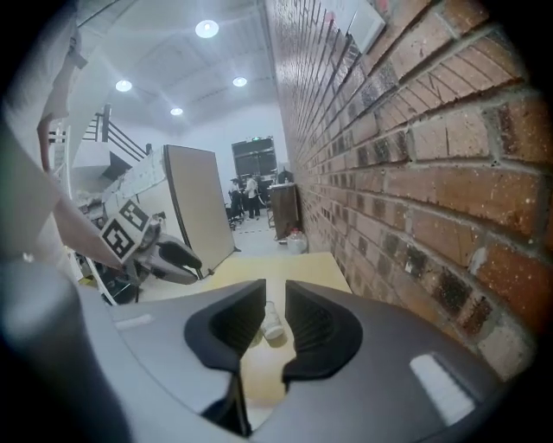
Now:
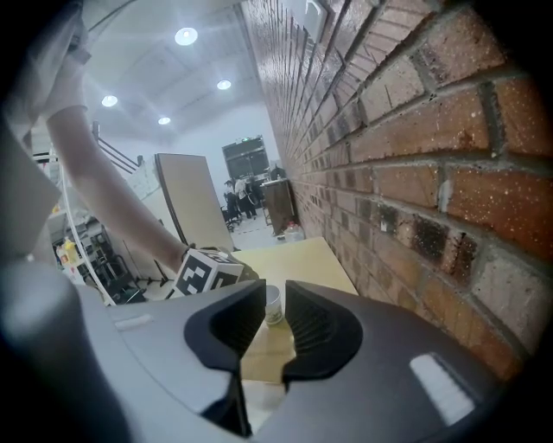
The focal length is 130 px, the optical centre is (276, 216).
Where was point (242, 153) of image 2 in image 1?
[251, 152]
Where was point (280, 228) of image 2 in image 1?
[283, 233]
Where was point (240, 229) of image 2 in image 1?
[242, 228]
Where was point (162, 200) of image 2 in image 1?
[167, 192]
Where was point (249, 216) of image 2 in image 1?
[252, 216]
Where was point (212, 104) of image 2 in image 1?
[226, 100]
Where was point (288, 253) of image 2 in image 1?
[294, 267]
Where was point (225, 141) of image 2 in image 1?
[235, 138]
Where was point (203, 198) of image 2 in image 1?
[208, 195]
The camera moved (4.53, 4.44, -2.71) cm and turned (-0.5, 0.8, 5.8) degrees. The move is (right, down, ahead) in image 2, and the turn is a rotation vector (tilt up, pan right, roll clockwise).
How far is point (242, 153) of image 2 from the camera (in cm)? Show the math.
In image 1: (251, 152)
Lens distortion: small
Without the rotation = (251, 152) rotated by (0.5, -0.8, -5.8) degrees = (243, 153)
Parallax in x = 243 − 242 = 1 px, too small to triangulate
Estimated depth ≈ 497.2 cm
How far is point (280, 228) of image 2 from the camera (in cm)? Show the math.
In image 1: (283, 233)
Lens distortion: small
Without the rotation = (283, 233) rotated by (0.5, -0.8, -5.8) degrees = (283, 231)
Parallax in x = 283 − 280 = 3 px, too small to triangulate
Estimated depth ≈ 221.7 cm
